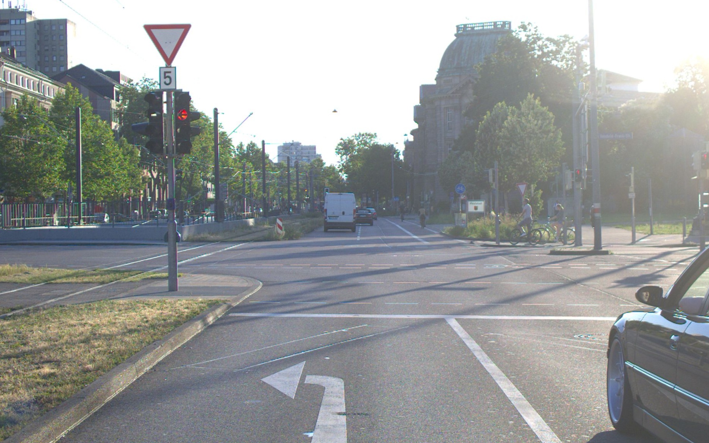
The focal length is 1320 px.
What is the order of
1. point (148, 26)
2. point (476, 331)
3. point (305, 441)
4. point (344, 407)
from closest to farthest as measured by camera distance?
1. point (305, 441)
2. point (344, 407)
3. point (476, 331)
4. point (148, 26)

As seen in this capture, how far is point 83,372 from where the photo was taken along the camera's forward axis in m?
11.0

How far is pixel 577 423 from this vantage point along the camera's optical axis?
9.25m

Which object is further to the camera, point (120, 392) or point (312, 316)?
point (312, 316)

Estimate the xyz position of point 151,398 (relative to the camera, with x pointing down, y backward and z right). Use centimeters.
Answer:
(136, -1022, -157)

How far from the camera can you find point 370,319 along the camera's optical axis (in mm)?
17657

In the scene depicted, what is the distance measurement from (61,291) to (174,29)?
5352 mm

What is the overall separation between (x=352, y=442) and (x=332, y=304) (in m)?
11.8

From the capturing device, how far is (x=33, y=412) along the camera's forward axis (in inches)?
349

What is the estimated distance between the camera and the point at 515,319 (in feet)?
58.7

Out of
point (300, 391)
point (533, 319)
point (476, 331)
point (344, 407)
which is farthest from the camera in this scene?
point (533, 319)

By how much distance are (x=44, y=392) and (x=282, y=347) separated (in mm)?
4183

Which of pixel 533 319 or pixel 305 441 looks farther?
pixel 533 319

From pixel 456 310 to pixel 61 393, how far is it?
10.1 m

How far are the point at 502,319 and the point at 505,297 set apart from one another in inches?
162

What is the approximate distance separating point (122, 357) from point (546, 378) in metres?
3.85

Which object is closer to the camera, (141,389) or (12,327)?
(141,389)

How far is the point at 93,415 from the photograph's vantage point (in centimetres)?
906

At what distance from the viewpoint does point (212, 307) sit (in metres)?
18.0

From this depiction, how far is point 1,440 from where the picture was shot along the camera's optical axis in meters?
7.73

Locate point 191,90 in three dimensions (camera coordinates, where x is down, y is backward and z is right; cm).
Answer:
(-225, -2284, -282)

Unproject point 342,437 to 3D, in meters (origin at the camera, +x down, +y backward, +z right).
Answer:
(1.39, -8.55, -0.08)

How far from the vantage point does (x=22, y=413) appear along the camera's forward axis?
898 cm
